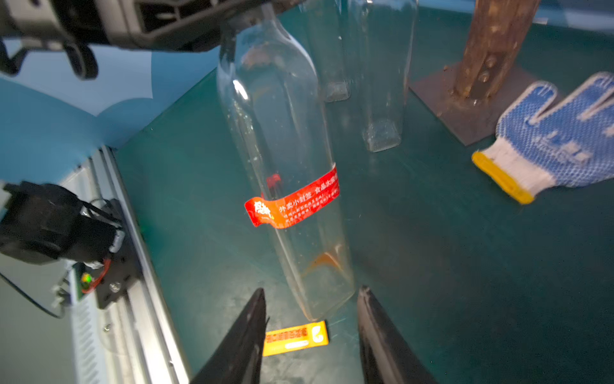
The straight-line distance between the gripper tips and the red label seen at (282, 212) is 6.0 centimeters.
